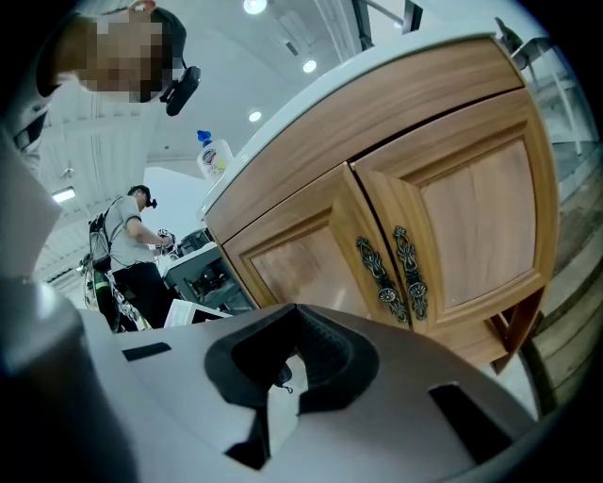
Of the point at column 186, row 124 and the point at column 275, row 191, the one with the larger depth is the point at column 186, row 124.
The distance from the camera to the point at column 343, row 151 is 13.0 cm.
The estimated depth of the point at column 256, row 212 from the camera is 20.5 cm.
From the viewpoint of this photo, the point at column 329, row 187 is 14.9 cm away.
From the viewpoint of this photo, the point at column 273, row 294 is 27.1 cm away.
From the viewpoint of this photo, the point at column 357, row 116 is 11.0 cm away.
